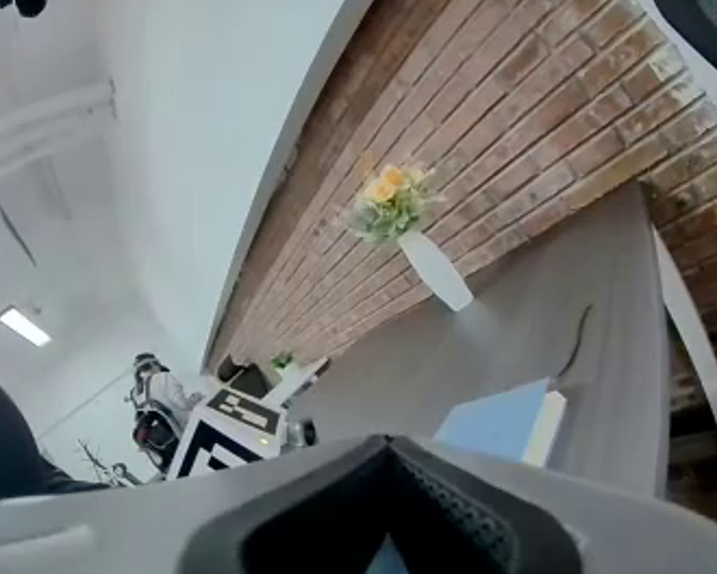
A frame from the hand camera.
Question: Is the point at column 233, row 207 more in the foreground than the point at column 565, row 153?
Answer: no

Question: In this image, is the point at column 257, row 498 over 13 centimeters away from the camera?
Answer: no

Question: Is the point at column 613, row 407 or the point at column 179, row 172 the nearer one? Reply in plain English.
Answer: The closer one is the point at column 613, row 407.

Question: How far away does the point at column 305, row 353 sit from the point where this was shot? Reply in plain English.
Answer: Roughly 191.8 centimeters from the viewpoint.

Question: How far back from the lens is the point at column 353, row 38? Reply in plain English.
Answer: 71.2 centimeters.

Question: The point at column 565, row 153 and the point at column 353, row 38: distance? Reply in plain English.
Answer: Roughly 58.5 centimeters.

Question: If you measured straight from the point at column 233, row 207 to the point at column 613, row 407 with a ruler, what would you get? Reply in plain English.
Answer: About 133.0 centimeters apart.

